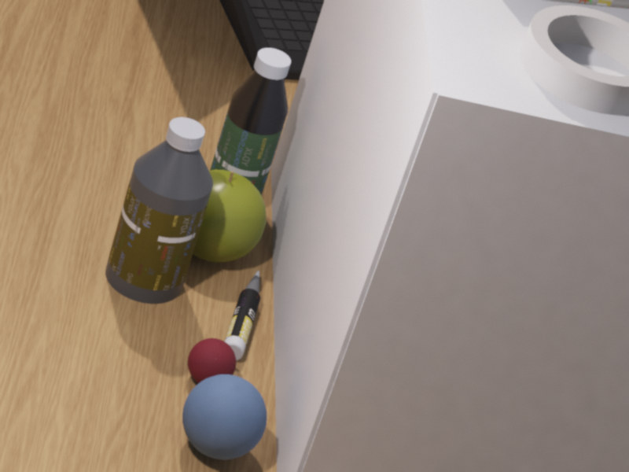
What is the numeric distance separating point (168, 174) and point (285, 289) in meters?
0.152

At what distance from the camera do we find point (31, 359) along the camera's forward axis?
6.059 feet

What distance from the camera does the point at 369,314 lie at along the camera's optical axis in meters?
1.646

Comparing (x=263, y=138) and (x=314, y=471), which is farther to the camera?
(x=263, y=138)

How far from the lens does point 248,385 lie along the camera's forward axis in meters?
1.791

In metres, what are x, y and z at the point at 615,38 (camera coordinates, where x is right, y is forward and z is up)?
(0.215, 1.638, 0.141)

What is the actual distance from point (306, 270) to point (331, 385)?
0.660ft

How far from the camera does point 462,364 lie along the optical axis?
1.676 meters

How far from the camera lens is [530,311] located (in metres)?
1.648

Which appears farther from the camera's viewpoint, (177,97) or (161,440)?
(177,97)

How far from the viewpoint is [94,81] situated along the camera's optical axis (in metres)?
2.197

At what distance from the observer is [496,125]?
1553 mm

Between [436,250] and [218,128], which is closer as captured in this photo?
[436,250]

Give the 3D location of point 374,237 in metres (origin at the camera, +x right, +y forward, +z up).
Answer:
(0.043, 1.631, -0.001)

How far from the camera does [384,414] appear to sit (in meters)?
1.702

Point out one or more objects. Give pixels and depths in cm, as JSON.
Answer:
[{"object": "marker", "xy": [244, 317], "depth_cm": 193.6}]

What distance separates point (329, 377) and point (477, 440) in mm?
126

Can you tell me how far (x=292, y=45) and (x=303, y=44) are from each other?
0.044ft
